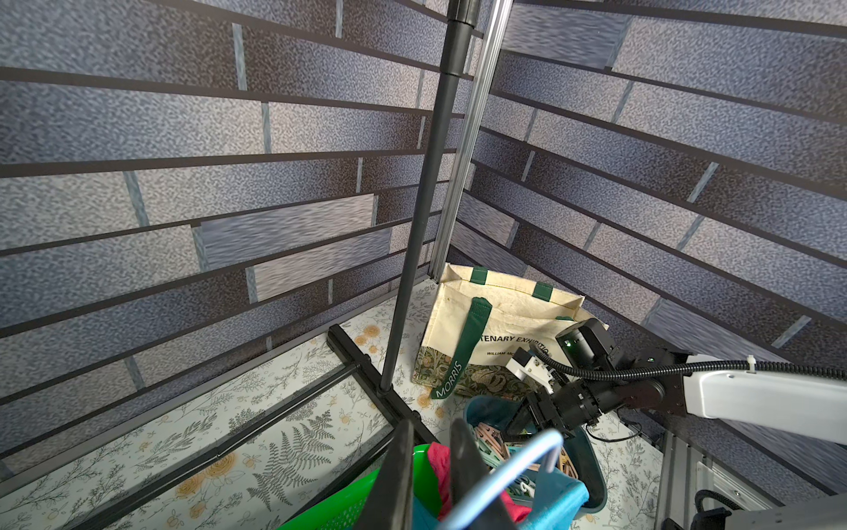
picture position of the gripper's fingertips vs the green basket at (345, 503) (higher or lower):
higher
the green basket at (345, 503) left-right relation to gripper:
left
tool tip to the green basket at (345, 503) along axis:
14.7 cm
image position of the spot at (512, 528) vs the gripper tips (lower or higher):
lower
